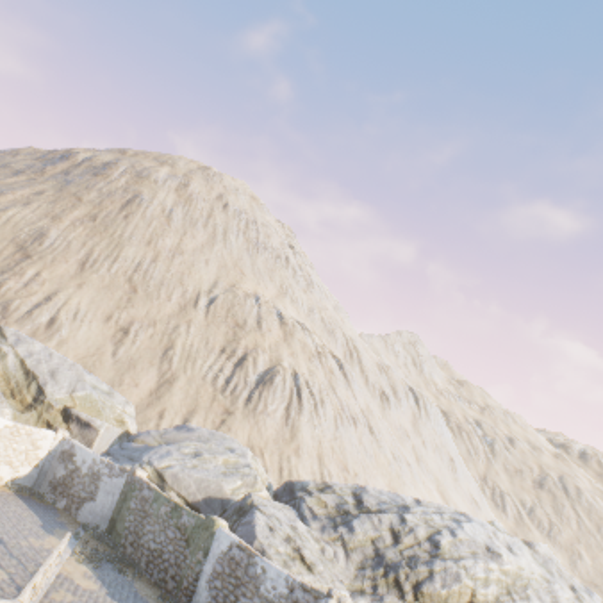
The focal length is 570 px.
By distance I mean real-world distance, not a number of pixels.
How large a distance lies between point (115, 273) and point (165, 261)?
8.43 meters

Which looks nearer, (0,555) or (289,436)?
(0,555)

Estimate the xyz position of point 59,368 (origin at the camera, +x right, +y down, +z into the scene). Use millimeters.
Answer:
(-15042, 4087, 34495)

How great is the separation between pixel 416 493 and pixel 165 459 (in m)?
43.5

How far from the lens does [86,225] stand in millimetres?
72208

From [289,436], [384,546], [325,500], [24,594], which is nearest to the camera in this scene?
[24,594]

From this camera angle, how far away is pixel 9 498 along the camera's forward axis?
1033 inches

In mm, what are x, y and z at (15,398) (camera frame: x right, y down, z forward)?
(-16479, 5524, 31878)

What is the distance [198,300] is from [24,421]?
39.8 meters

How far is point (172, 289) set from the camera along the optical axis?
69.6m

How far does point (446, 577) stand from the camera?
1004 inches

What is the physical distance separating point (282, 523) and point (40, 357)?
18684 millimetres

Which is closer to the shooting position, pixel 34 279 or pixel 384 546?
pixel 384 546

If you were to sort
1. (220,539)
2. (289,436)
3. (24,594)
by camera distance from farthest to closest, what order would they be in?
1. (289,436)
2. (220,539)
3. (24,594)

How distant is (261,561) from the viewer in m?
20.4

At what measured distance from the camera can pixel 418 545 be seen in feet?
90.7

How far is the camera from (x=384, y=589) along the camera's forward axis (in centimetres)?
2455

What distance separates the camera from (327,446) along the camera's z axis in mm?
58080

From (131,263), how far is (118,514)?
47.5 metres

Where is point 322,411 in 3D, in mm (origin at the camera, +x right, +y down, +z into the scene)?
(1773, 11304, 62087)

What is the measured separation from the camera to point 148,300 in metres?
65.5

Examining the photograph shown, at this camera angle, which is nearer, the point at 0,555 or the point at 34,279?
the point at 0,555

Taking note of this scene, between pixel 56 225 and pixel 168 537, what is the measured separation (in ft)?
183
